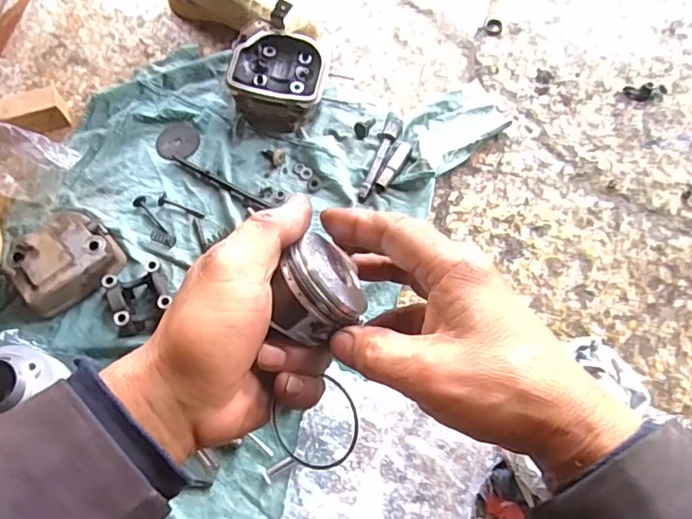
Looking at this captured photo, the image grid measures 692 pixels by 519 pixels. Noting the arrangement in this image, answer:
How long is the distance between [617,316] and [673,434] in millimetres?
525

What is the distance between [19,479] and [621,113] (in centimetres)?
86.9

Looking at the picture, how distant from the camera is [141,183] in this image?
786mm

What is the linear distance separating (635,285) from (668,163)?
0.676 ft

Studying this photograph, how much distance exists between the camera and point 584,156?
783 millimetres

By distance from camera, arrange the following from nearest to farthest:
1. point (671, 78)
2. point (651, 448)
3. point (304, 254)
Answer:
point (651, 448)
point (304, 254)
point (671, 78)

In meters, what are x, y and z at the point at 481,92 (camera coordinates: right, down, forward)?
(0.208, -0.253, 0.836)

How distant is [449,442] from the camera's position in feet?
1.890

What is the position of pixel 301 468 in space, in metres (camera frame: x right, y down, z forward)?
(-0.052, 0.241, 0.598)

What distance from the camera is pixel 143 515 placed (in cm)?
22.2

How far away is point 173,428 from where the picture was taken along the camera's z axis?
22.9 centimetres

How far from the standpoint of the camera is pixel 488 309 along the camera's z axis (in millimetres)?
217

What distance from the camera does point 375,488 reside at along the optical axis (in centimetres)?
57.9

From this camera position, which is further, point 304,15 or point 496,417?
point 304,15

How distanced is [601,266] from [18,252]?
2.483 ft

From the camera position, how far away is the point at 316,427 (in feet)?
1.971

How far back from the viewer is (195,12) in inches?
35.69

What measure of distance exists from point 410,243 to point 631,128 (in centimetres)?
70.9

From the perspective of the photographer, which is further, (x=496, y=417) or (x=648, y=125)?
(x=648, y=125)

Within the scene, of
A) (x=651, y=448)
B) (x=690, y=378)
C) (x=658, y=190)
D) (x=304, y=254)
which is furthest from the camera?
(x=658, y=190)

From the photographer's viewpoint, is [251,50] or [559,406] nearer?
[559,406]

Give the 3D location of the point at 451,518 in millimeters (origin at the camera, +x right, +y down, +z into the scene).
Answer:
(114, 282, 560)

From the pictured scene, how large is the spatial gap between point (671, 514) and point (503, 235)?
56.8cm
